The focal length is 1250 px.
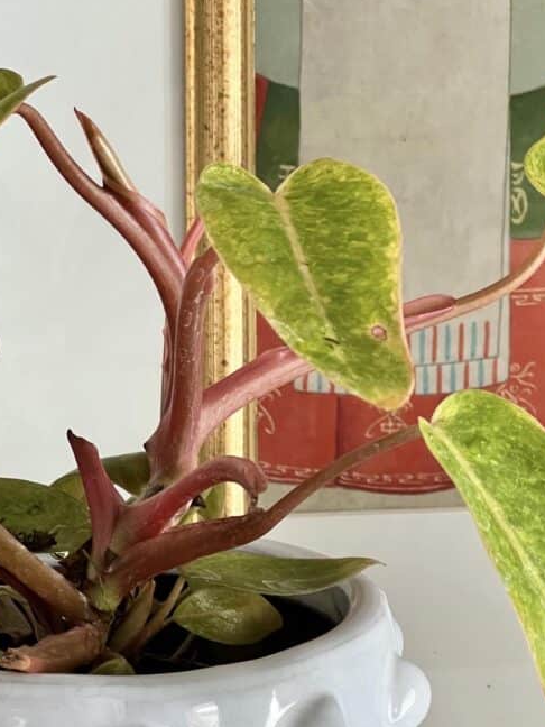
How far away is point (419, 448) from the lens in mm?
802

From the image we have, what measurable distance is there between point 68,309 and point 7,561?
13.2 inches

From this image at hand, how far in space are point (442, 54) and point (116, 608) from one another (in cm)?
44

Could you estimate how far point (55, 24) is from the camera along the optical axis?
75cm

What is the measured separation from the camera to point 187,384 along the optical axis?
1.54 ft

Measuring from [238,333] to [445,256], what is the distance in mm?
139

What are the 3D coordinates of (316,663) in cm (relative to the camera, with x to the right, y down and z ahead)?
(2, 11, 44)

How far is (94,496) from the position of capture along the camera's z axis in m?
0.47

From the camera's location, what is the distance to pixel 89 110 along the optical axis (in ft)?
2.50

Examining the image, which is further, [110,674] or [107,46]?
[107,46]

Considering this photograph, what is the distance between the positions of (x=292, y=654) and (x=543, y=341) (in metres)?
0.42

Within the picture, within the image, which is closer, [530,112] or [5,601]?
[5,601]

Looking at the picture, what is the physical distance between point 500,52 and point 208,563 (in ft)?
1.42

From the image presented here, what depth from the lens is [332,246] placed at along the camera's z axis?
0.35 meters

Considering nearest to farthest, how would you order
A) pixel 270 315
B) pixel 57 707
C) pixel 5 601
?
pixel 270 315, pixel 57 707, pixel 5 601

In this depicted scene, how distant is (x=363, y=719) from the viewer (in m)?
0.45

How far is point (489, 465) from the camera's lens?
0.41 meters

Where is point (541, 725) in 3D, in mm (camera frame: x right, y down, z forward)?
(181, 244, 831)

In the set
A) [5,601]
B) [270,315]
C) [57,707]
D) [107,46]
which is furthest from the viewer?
[107,46]

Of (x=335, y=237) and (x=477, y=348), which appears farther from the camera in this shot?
(x=477, y=348)

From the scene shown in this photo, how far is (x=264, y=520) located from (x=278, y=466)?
347 mm

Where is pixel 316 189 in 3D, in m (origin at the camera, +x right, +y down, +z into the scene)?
(0.01, -0.05, 0.39)

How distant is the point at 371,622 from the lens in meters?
0.48
